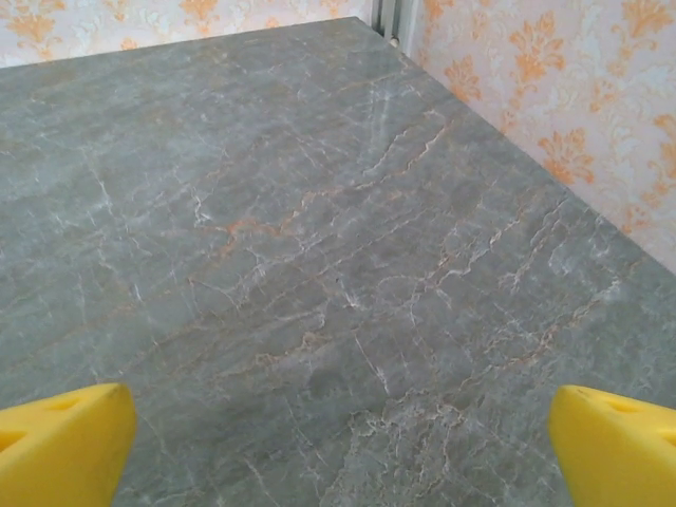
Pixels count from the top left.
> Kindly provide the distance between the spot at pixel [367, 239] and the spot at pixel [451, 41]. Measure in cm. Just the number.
28.5
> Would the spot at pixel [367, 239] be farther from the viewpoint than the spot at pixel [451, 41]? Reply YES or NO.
NO
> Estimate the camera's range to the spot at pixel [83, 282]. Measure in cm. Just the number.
20.5
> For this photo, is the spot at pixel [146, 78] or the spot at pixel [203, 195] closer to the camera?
spot at pixel [203, 195]
